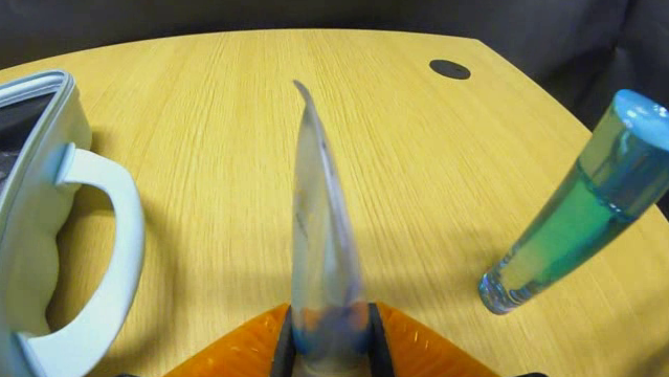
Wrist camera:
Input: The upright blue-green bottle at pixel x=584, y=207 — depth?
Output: Depth: 9.6 centimetres.
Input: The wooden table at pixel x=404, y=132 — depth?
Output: Depth: 28.1 centimetres.
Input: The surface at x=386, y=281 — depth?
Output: Depth: 18.0 centimetres.
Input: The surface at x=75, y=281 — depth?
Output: Depth: 15.3 centimetres.
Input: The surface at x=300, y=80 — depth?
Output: Depth: 33.1 centimetres.
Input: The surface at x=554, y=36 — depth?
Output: Depth: 51.0 centimetres.
